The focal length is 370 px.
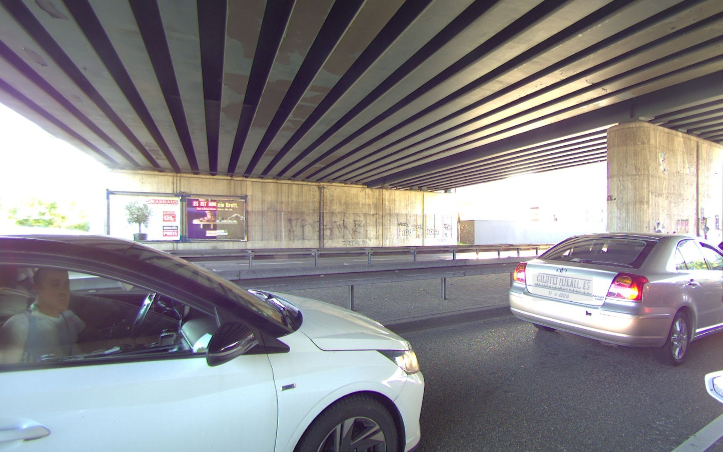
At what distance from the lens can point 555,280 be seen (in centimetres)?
444

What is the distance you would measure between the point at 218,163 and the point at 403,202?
1535cm

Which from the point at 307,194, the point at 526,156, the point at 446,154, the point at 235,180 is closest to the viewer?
the point at 526,156

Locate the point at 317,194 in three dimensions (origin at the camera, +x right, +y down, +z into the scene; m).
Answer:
(-3.45, -2.45, 27.50)

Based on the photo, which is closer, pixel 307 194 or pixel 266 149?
pixel 266 149

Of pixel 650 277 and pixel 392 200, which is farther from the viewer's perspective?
pixel 392 200

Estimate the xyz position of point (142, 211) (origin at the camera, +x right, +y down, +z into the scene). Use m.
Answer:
(-13.03, -0.97, 21.75)

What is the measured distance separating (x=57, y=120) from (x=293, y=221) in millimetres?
14382

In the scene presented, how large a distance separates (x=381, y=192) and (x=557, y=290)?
85.6 feet

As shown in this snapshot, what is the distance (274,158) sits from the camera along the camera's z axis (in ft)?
76.9

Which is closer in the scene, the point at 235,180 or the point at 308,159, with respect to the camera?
the point at 308,159

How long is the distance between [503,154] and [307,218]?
554 inches

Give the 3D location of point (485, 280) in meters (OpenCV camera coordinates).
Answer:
(2.99, 1.22, 9.16)

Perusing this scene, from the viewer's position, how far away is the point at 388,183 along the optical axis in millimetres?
32314

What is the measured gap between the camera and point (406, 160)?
22.3m

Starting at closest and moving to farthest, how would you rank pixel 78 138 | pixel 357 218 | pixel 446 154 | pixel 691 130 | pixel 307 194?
pixel 691 130, pixel 78 138, pixel 446 154, pixel 307 194, pixel 357 218

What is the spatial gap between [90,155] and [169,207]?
4.66 metres

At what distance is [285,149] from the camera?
18.1 meters

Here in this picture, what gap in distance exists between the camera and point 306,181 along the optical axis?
2715 cm

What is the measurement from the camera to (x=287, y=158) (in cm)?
2061

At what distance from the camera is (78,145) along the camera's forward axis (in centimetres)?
1708

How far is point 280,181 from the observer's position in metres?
26.1

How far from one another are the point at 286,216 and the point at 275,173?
3.09m
